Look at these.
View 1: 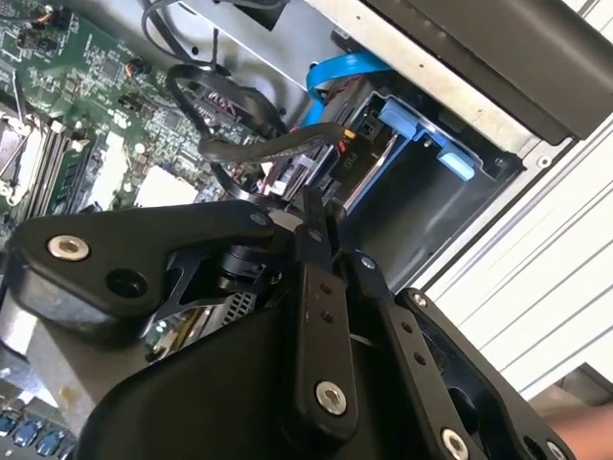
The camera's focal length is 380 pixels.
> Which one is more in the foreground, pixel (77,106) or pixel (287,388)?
pixel (287,388)
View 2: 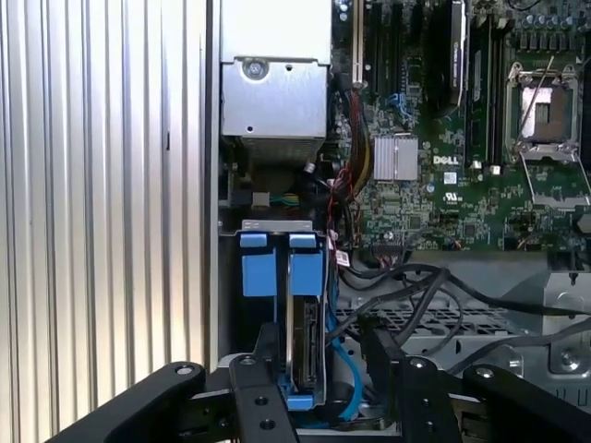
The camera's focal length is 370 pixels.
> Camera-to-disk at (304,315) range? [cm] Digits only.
23.8
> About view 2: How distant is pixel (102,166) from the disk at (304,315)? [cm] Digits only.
27.0
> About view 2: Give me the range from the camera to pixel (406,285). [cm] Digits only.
37.9
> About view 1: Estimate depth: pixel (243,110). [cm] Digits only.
29.7
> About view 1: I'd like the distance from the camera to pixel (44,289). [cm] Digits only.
6.4
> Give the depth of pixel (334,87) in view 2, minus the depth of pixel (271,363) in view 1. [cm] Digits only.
23.7
